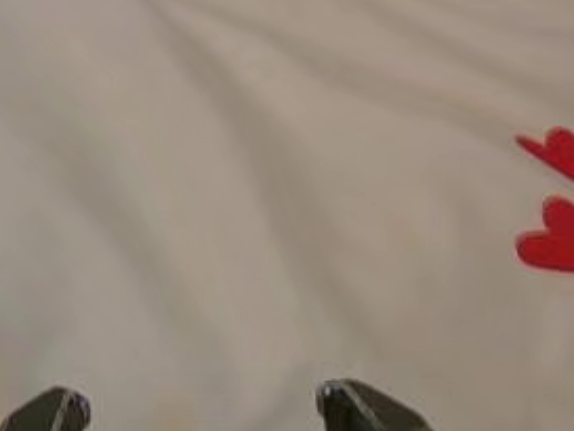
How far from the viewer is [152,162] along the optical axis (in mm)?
214

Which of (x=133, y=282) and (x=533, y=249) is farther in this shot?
(x=533, y=249)

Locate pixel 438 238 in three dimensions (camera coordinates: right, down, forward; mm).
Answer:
(38, 7, 229)

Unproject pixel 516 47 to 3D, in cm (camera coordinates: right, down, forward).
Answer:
(6.9, -5.0, 29.0)

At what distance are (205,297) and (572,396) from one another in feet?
0.299

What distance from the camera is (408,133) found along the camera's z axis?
0.254m

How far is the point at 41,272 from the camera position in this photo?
0.180 metres

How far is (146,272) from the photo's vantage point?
0.625ft

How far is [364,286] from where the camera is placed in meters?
0.210

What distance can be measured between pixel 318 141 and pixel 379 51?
0.164ft

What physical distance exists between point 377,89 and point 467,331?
84 millimetres

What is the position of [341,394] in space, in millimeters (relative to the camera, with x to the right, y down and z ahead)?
(7, 22, 107)

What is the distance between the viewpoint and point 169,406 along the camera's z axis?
0.566 feet

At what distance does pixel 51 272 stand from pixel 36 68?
6.8cm

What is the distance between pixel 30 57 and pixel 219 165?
5.8 cm

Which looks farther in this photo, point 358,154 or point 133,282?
point 358,154

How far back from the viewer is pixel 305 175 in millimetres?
230

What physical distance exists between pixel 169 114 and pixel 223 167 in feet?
0.072

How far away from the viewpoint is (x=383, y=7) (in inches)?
11.56

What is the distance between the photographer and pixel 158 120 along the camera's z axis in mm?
225
